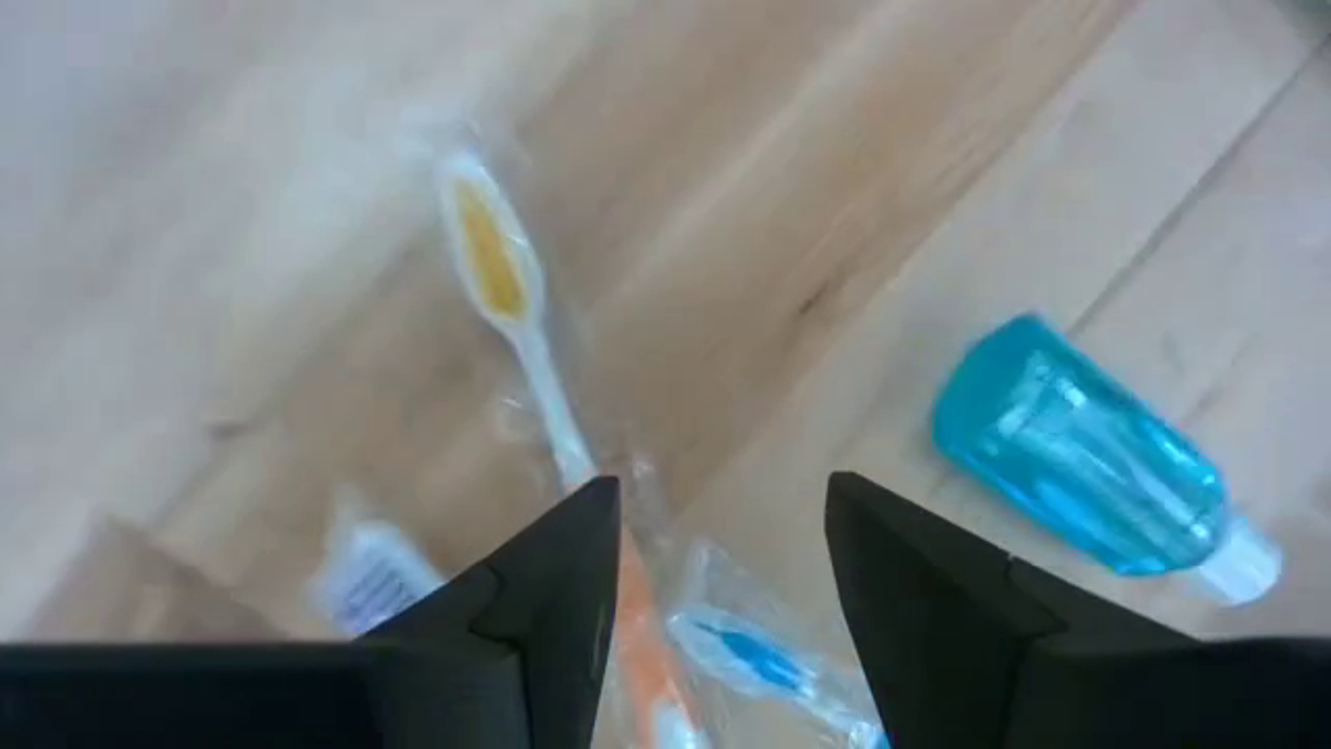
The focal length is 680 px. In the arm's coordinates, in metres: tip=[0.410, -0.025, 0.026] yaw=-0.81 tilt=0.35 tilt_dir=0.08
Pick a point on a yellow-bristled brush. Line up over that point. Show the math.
Yellow-bristled brush: pixel (510, 313)
Going straight down, the gripper lands at: (680, 457)
Offset right in the image ≈ -0.035 m
Offset up in the image ≈ 0.030 m
Image right, in the arm's axes = (cos(yaw), sin(yaw)) = (cos(-0.81), sin(-0.81)) = (0.689, -0.724)
Image up, in the arm's axes = (-sin(yaw), cos(yaw)) = (0.724, 0.689)
Move = offset right × image right + offset up × image up = -0.035 × (0.689, -0.724) + 0.030 × (0.724, 0.689) = (-0.002, 0.046) m
Target = tip + move = (0.410, -0.025) + (-0.002, 0.046) = (0.408, 0.021) m
Distance to move = √((-0.002)² + 0.046²) = 0.046 m
Already lined up (within 0.02 m)? 0.046 ≥ 0.02, so no
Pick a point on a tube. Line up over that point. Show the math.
Tube: pixel (1082, 450)
Going straight down, the gripper lands at: (680, 457)
Offset right in the image ≈ 0.084 m
Offset up in the image ≈ 0.001 m
Image right, in the arm's axes = (cos(yaw), sin(yaw)) = (cos(-0.81), sin(-0.81)) = (0.689, -0.724)
Image up, in the arm's axes = (-sin(yaw), cos(yaw)) = (0.724, 0.689)
Move = offset right × image right + offset up × image up = 0.084 × (0.689, -0.724) + 0.001 × (0.724, 0.689) = (0.059, -0.060) m
Target = tip + move = (0.410, -0.025) + (0.059, -0.060) = (0.469, -0.085) m
Distance to move = √(0.059² + (-0.060)²) = 0.084 m
Already lined up (within 0.02 m)? 0.084 ≥ 0.02, so no
